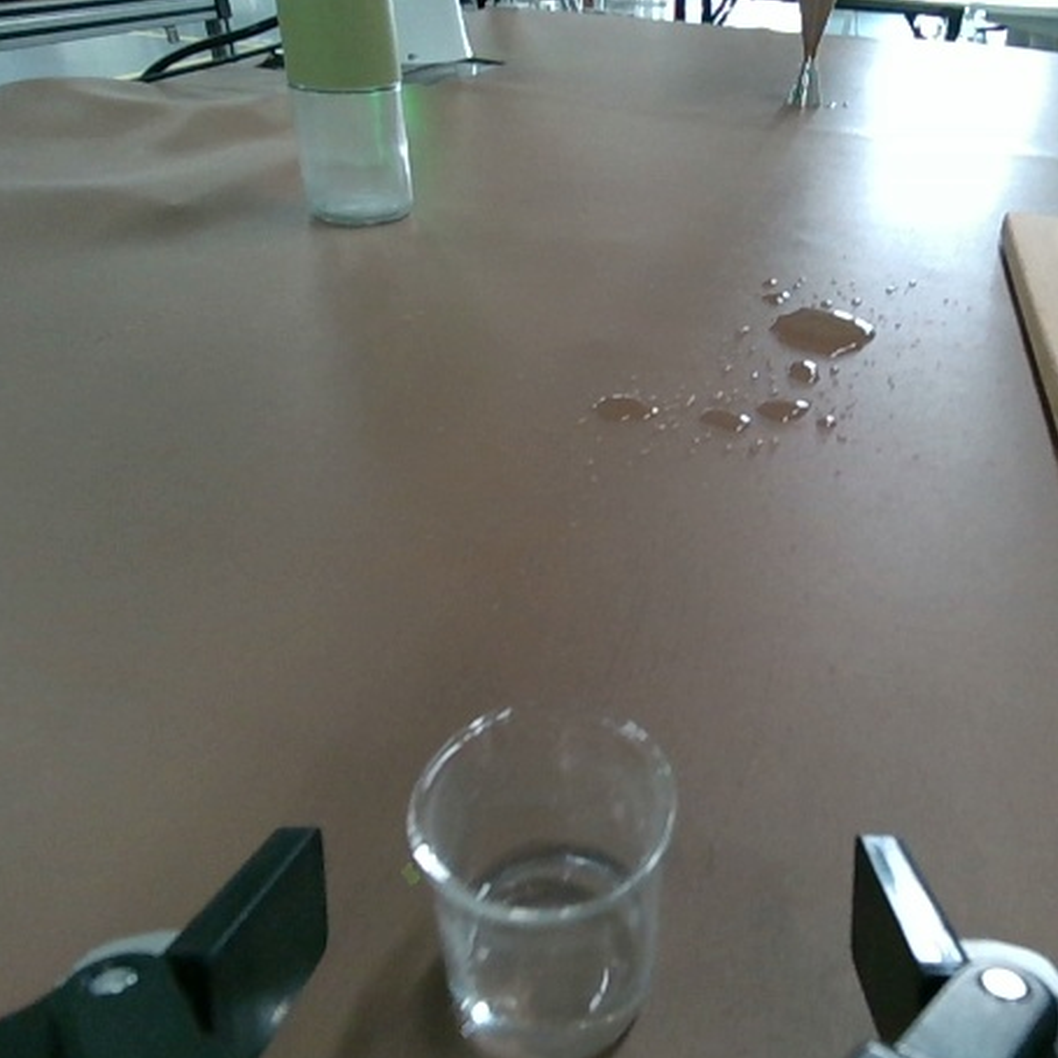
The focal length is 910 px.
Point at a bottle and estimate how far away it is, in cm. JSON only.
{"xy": [336, 19], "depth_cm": 53.8}
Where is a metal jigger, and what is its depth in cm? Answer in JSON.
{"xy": [819, 1], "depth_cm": 100.5}
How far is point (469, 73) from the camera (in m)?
1.076
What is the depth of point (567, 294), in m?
0.522
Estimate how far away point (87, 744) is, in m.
0.240
